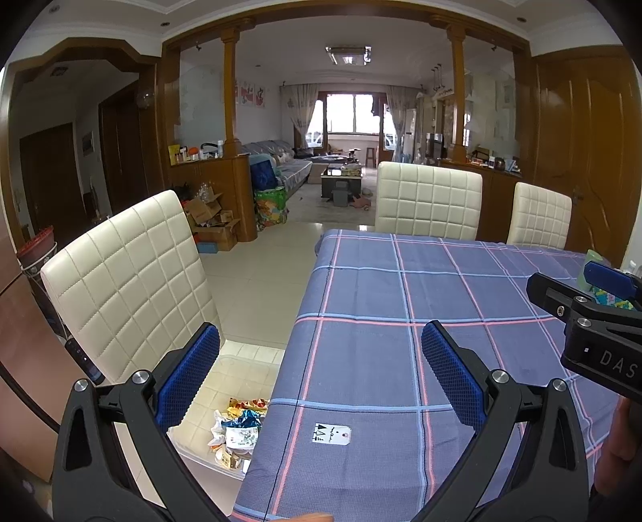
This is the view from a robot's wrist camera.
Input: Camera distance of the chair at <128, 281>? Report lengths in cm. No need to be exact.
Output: 38
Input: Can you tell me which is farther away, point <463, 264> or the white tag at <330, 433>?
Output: point <463, 264>
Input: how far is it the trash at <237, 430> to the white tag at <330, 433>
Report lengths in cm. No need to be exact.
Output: 31
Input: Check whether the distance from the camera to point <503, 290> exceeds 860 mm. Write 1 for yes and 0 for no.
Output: 0
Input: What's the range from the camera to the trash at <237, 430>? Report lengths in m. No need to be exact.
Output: 0.41
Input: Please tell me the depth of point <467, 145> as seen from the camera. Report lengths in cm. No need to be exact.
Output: 203
